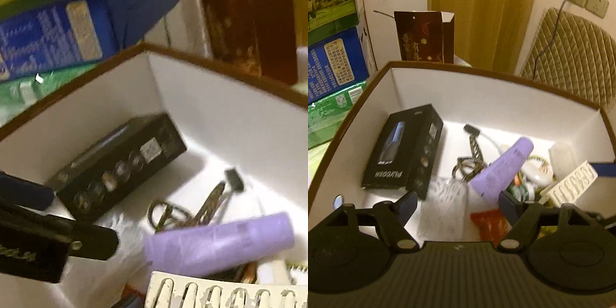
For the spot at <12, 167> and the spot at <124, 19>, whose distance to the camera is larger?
The spot at <124, 19>
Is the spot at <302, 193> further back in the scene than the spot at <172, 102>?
Nope
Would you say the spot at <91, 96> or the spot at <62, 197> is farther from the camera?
The spot at <91, 96>
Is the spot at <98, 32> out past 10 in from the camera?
Yep
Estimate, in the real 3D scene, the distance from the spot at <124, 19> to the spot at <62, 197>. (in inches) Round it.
9 in
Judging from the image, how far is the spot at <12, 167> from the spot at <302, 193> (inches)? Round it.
11 in
